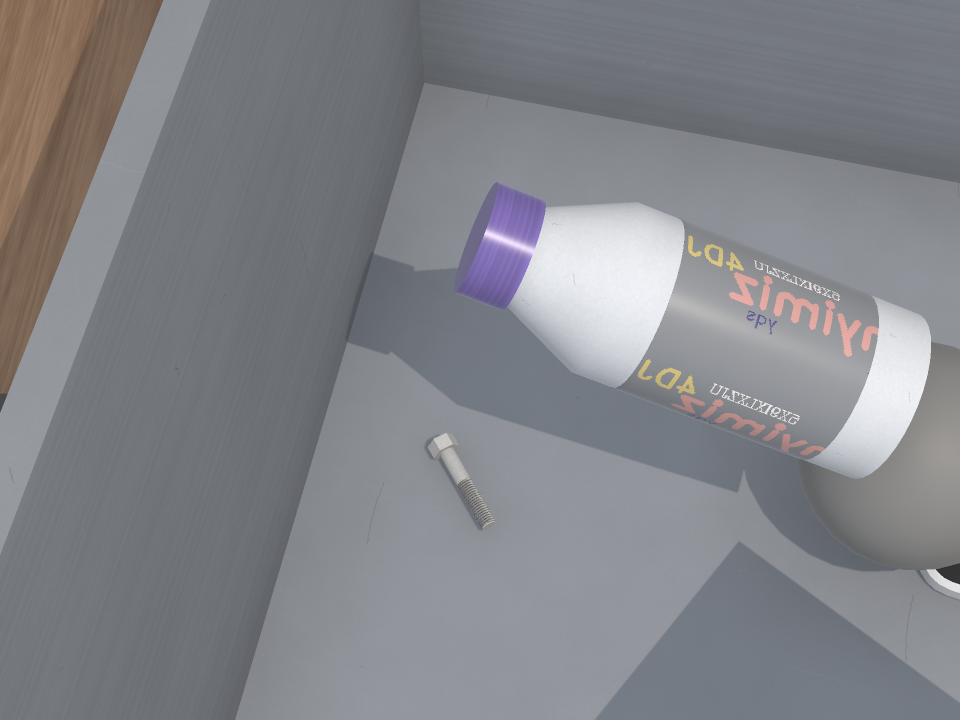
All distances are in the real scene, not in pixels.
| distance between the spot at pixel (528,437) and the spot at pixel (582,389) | 24 millimeters |
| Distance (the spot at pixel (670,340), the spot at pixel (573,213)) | 40 millimeters |
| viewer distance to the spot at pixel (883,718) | 460 millimeters |
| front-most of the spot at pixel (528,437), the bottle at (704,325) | the bottle at (704,325) |
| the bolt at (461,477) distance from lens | 487 millimeters |
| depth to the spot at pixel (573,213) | 394 millimeters |
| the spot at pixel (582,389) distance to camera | 507 millimeters |
